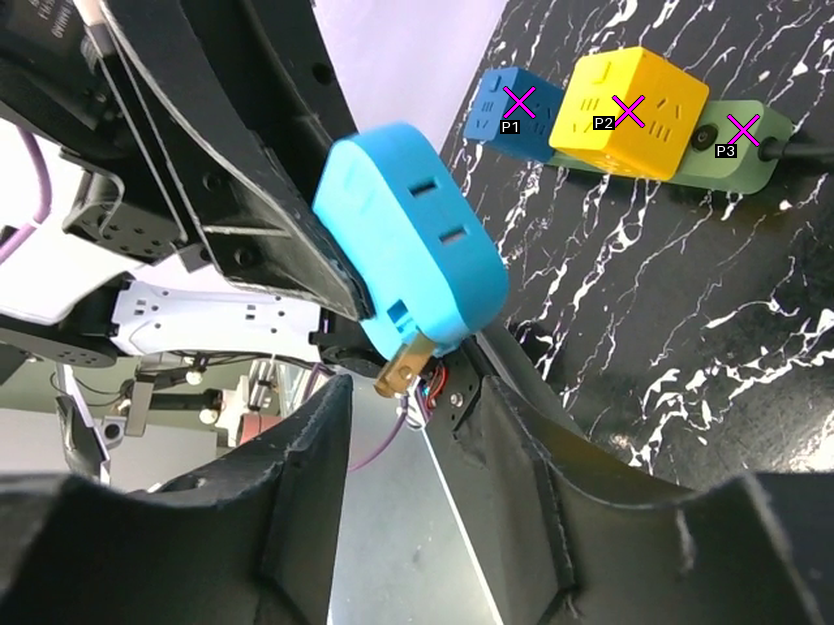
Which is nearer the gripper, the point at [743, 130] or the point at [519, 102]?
the point at [743, 130]
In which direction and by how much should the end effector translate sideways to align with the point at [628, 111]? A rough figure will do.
right 12 centimetres
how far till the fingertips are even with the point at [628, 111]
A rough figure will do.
19 centimetres
